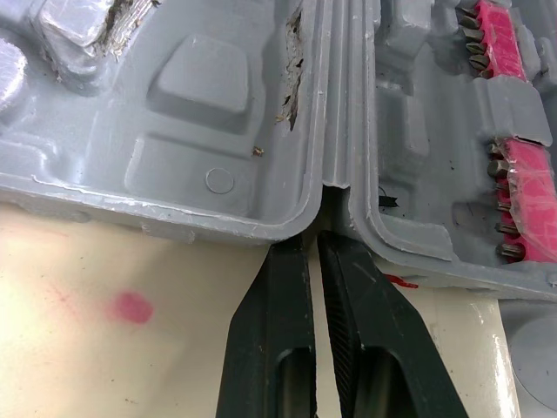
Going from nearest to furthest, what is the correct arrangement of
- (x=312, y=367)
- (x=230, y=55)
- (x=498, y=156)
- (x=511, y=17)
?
(x=312, y=367) → (x=230, y=55) → (x=498, y=156) → (x=511, y=17)

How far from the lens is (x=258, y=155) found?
0.104 meters

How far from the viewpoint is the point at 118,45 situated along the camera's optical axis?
9.8 centimetres

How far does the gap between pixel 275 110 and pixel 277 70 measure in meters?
0.016

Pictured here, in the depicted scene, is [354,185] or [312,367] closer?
[312,367]

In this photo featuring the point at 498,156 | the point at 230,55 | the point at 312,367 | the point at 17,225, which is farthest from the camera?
the point at 498,156

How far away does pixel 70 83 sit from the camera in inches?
3.60

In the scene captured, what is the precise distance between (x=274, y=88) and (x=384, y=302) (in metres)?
0.078

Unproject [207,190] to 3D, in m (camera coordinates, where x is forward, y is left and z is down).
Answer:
(0.097, 0.021, -0.005)

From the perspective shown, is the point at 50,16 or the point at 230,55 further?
the point at 230,55

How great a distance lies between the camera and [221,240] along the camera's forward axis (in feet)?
0.287

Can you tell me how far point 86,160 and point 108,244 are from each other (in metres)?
0.023

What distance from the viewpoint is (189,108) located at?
3.95 inches

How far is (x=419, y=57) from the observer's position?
141mm

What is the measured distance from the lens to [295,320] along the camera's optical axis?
2.41 inches

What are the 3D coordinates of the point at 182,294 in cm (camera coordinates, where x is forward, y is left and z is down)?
(9.1, 2.6, 2.3)

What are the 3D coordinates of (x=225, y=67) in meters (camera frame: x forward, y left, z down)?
(0.106, 0.017, -0.044)

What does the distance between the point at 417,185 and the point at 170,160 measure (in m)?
0.083

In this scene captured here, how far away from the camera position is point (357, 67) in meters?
0.102

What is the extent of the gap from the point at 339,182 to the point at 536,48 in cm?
14.3

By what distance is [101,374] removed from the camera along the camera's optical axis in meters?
0.081

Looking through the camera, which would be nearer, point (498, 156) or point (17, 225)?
point (17, 225)

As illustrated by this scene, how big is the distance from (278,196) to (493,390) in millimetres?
99
